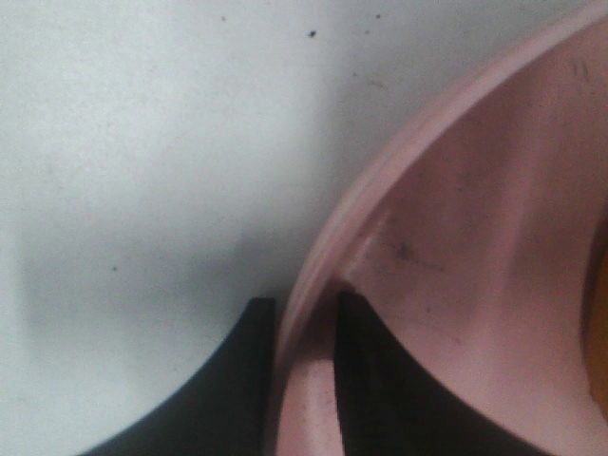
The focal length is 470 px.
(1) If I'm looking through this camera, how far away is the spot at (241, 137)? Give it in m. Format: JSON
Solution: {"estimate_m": 0.110}
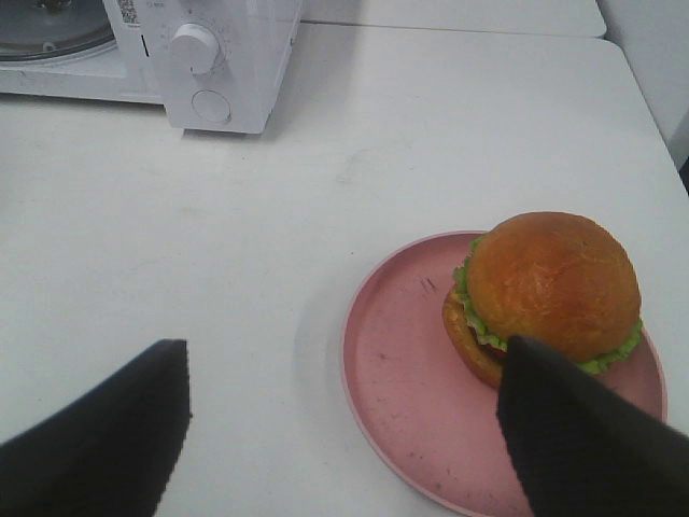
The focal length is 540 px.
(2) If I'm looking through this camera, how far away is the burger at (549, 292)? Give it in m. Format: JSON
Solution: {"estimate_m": 0.310}
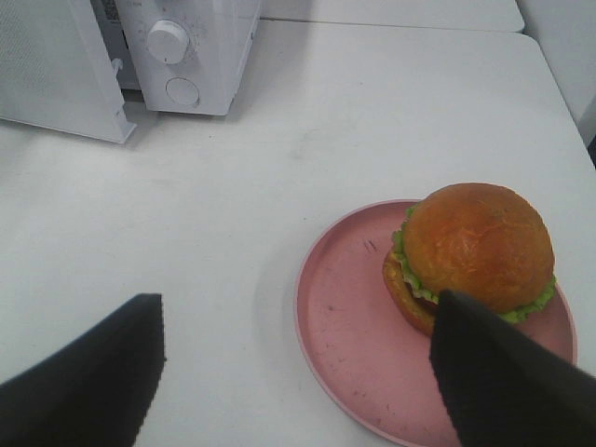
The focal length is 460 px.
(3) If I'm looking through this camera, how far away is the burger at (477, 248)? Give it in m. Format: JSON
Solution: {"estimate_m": 0.311}
